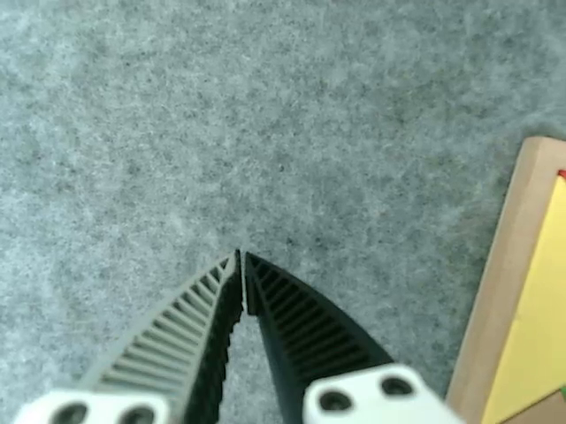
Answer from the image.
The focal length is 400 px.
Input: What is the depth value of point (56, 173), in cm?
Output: About 15 centimeters.
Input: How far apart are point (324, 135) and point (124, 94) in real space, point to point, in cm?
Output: About 7 centimeters.
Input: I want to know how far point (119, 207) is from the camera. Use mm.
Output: About 147 millimeters.
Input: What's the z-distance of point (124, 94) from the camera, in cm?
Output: About 14 centimeters.
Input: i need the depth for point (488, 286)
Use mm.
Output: About 144 millimeters.
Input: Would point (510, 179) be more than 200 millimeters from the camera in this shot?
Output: No.
